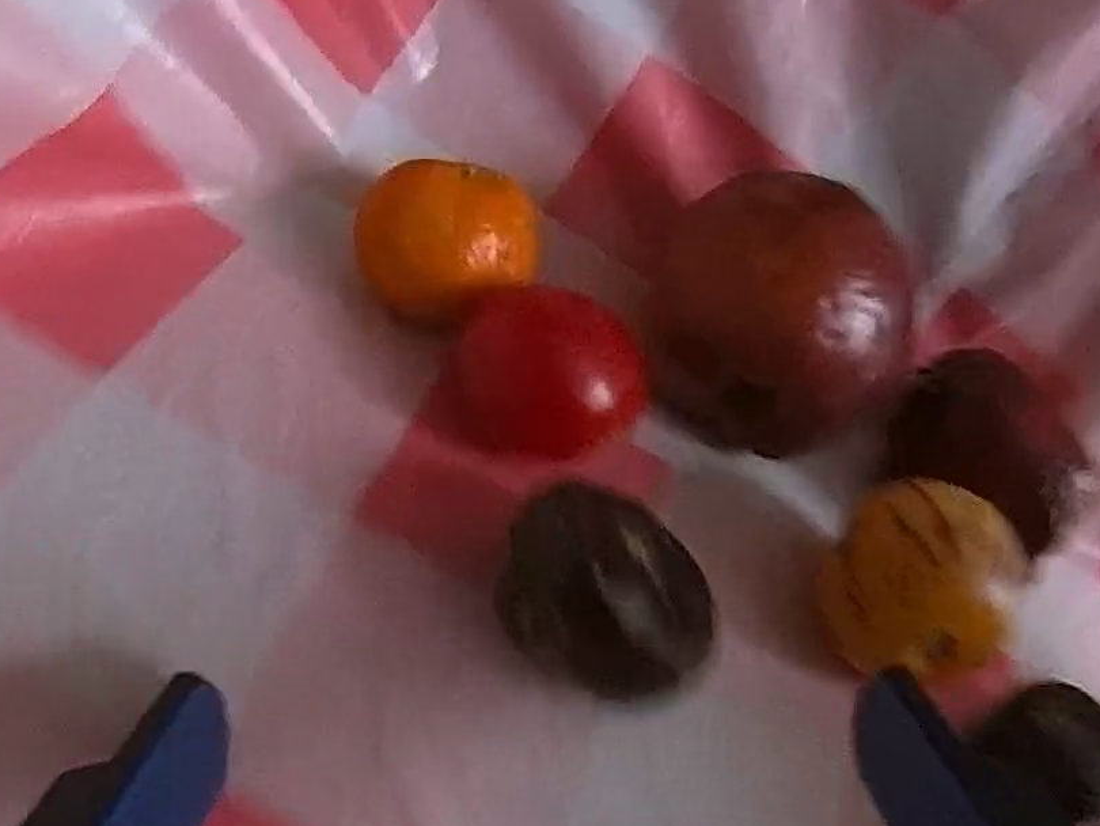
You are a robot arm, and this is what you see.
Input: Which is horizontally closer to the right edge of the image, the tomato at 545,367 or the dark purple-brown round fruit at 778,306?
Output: the dark purple-brown round fruit
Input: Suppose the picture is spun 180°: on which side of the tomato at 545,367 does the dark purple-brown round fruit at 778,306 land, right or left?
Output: left
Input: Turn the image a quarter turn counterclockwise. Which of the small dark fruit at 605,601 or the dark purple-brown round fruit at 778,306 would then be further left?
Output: the dark purple-brown round fruit
